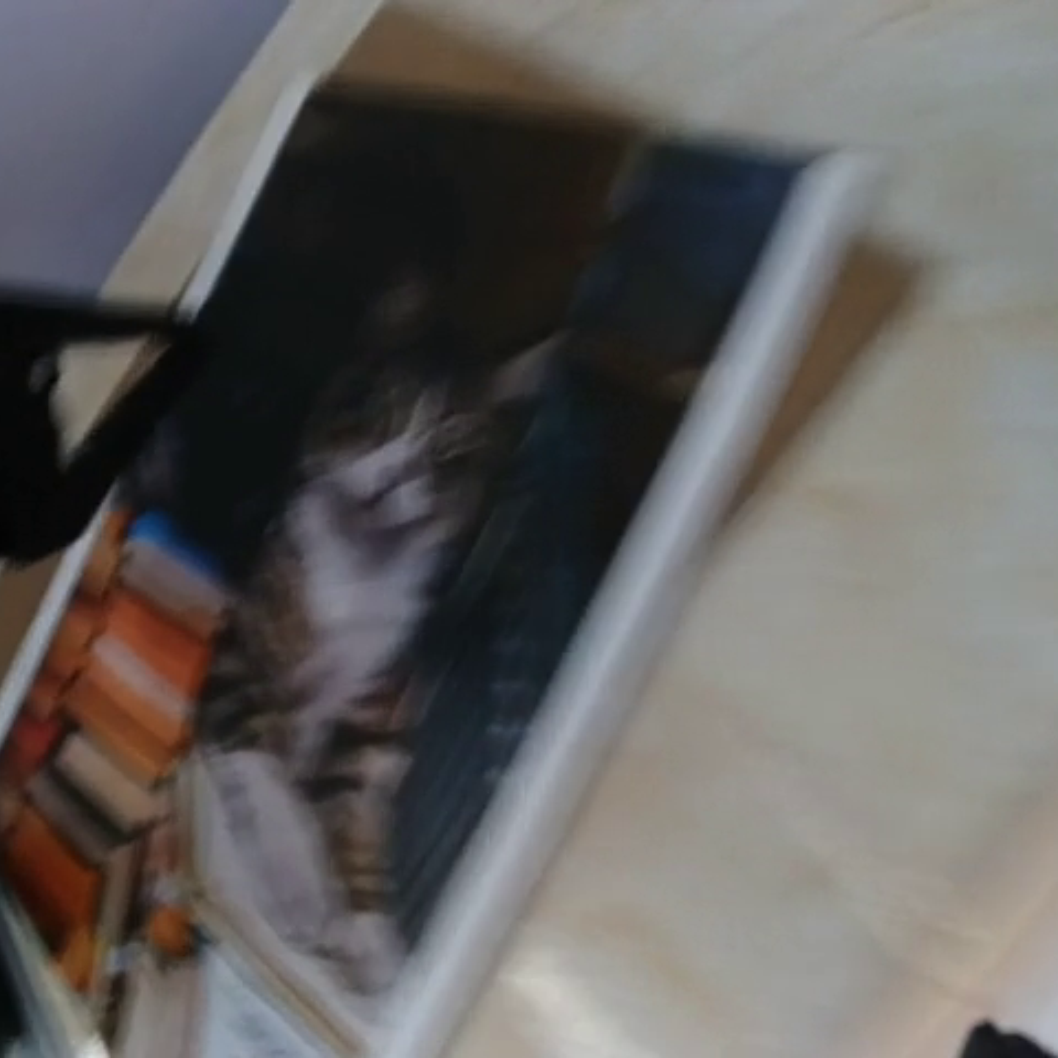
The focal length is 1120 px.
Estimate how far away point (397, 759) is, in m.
0.350
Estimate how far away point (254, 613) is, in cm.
41.4
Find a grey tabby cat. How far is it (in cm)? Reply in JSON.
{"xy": [305, 717], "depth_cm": 38.2}
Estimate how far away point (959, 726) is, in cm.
24.7
